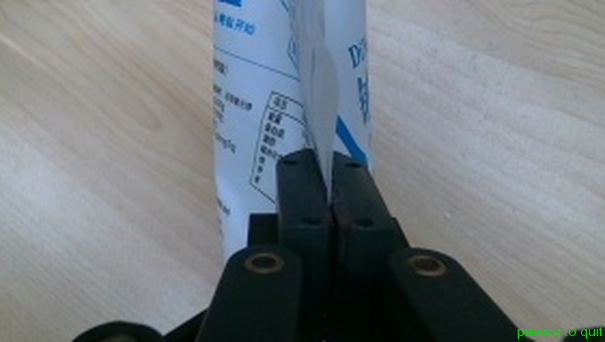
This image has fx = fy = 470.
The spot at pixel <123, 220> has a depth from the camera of 21.3 cm.
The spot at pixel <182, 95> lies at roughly 21.9 cm from the camera.
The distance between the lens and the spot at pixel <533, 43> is 22.5 cm.
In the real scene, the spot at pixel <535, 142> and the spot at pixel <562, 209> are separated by 3.3 cm, point to point.
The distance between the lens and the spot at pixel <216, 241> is 21.3 cm.
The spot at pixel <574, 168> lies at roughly 22.0 cm from the camera.
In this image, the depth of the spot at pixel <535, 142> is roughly 22.1 cm.
